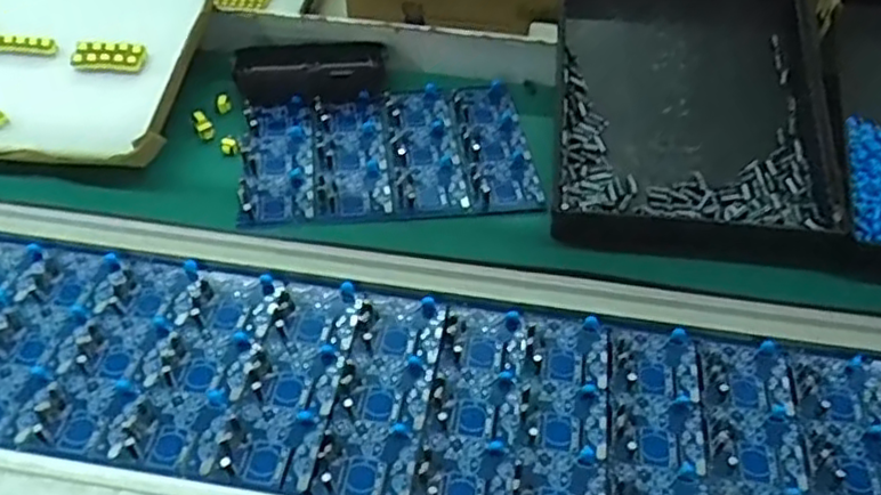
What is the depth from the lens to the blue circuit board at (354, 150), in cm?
53.2
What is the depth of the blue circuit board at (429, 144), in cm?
53.9
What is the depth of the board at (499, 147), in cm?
54.6
